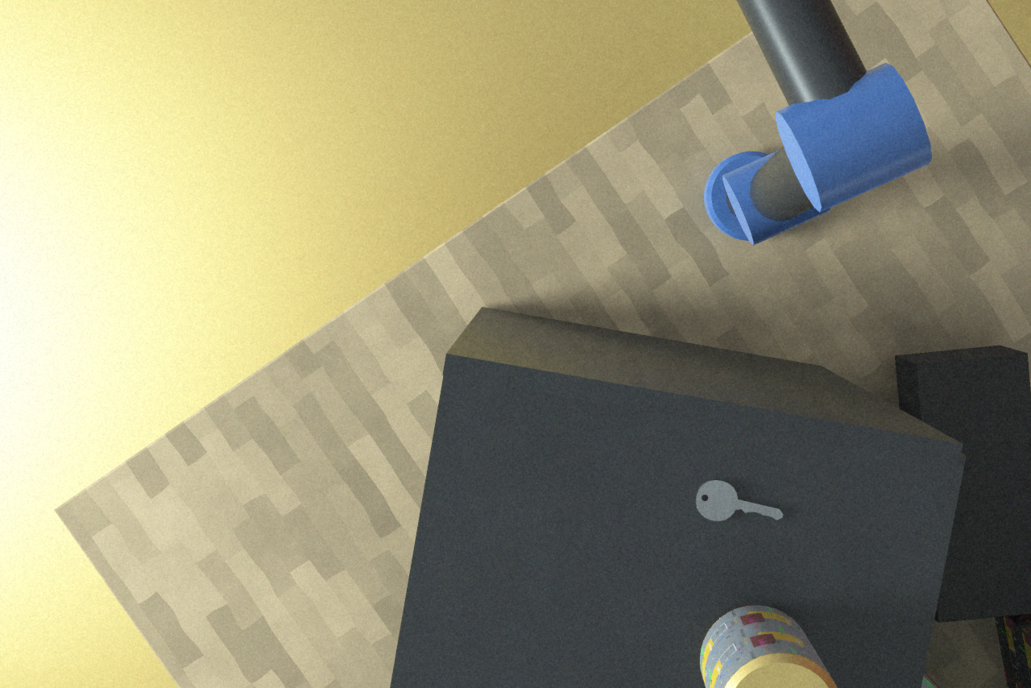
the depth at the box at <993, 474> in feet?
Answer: 4.8 feet.
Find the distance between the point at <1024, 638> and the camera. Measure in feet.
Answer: 4.8 feet.
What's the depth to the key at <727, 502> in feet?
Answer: 3.4 feet.
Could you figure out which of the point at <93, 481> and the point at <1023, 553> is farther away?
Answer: The point at <93, 481>.
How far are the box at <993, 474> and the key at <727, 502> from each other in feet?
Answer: 1.7 feet.
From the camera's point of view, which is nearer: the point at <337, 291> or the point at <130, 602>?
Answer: The point at <130, 602>.
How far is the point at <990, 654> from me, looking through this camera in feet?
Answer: 5.2 feet.
